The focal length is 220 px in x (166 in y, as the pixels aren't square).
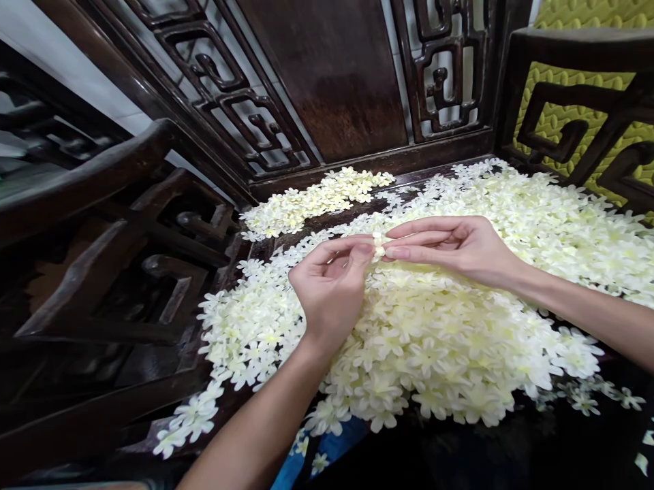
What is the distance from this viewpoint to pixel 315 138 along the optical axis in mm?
418

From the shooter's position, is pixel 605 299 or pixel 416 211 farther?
pixel 416 211

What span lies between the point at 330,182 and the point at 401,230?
312 millimetres

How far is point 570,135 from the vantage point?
0.725ft

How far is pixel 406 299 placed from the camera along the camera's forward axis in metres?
0.210

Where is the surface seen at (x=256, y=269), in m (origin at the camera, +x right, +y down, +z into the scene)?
(-0.108, 0.054, 0.411)

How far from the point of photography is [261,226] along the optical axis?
0.474 metres

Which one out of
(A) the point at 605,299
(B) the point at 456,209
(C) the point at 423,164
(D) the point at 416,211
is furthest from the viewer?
(C) the point at 423,164

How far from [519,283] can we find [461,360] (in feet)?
0.320

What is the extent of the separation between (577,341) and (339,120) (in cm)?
51.6

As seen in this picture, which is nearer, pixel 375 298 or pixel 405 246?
pixel 405 246

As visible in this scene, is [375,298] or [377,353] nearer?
[377,353]

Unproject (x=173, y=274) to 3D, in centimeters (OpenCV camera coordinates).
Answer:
(-18.2, 4.9, 34.6)

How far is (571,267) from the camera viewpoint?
0.591ft

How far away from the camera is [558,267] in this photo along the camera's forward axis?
18.7 cm

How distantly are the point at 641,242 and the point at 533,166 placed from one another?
0.242m

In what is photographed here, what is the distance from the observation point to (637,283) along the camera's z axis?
0.151 m

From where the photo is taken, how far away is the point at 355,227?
15.14 inches

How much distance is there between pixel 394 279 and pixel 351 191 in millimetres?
309

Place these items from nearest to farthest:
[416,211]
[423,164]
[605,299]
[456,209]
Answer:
[605,299] < [456,209] < [416,211] < [423,164]

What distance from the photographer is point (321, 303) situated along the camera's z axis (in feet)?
0.643

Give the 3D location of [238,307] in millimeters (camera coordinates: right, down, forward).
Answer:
(-111, 110, 343)

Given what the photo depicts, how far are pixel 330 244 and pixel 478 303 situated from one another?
15.9cm
